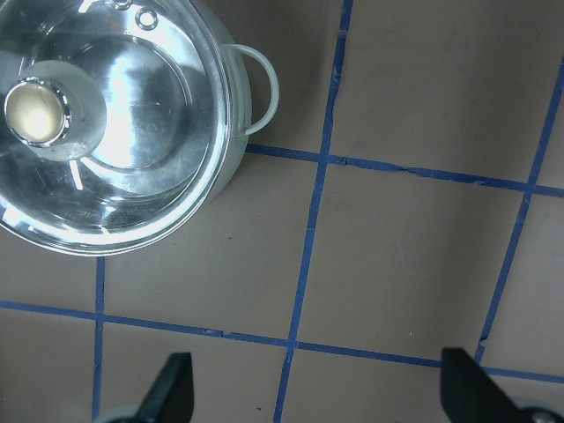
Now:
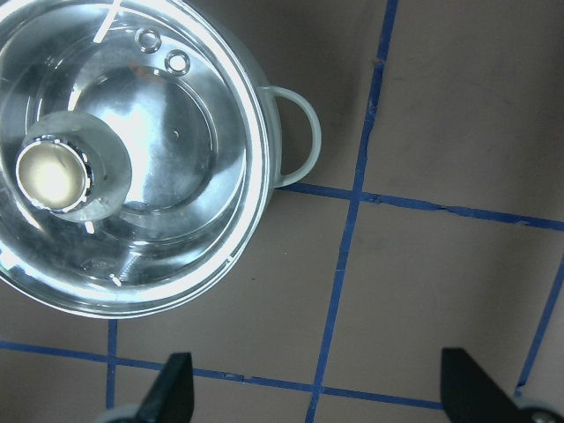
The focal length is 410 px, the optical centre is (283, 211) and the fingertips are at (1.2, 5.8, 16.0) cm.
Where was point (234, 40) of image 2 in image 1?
[201, 5]
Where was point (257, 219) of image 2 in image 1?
[224, 164]
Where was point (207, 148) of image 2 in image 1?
[182, 109]
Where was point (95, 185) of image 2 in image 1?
[73, 124]
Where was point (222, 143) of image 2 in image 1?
[196, 103]
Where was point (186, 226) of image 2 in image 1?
[162, 185]
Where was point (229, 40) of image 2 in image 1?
[196, 4]
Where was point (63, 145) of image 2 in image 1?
[46, 87]
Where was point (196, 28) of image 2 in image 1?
out of view
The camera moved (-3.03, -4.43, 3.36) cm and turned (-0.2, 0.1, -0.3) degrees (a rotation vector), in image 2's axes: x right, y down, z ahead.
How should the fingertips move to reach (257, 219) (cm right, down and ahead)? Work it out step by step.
In image 1: (224, 164)
Lens distortion: small
Corrected for the turn = (224, 164) rotated by (0.2, -0.1, 0.3) degrees = (223, 162)
Parallax in y = 162 − 219 = -57 px
Pixels from centre = 162 − 211 = -49 px
Depth = (focal length × move down − pixels from centre × move ahead) ÷ parallax = (410 × (-4.43) − (-49) × 3.36) ÷ (-57) = (-1816.3 − (-164.64)) ÷ (-57) = -1651.66 ÷ (-57) = 29.0 cm
Right of the camera = (x − centre x) × depth ÷ focal length = (257 − 283) × 29.0 ÷ 410 = -1.8 cm
Down from the camera = (y − centre y) × depth ÷ focal length = (219 − 211) × 29.0 ÷ 410 = 0.6 cm
Offset = (right, down, depth) − fingertips = (-1.8, 0.6, 29.0) − (1.2, 5.8, 16.0) = (-3.0, -5.2, 13.0) cm
Between the fingers? no
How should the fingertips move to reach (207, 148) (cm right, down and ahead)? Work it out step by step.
In image 1: (182, 109)
Lens distortion: small
Corrected for the turn = (182, 109) rotated by (0.2, -0.1, 0.3) degrees = (182, 107)
Parallax in y = 107 − 148 = -41 px
Pixels from centre = 107 − 211 = -104 px
Depth = (focal length × move down − pixels from centre × move ahead) ÷ parallax = (410 × (-4.43) − (-104) × 3.36) ÷ (-41) = (-1816.3 − (-349.44)) ÷ (-41) = -1466.86 ÷ (-41) = 35.8 cm
Right of the camera = (x − centre x) × depth ÷ focal length = (207 − 283) × 35.8 ÷ 410 = -6.6 cm
Down from the camera = (y − centre y) × depth ÷ focal length = (148 − 211) × 35.8 ÷ 410 = -5.5 cm
Offset = (right, down, depth) − fingertips = (-6.6, -5.5, 35.8) − (1.2, 5.8, 16.0) = (-7.8, -11.3, 19.8) cm
Between the fingers? no
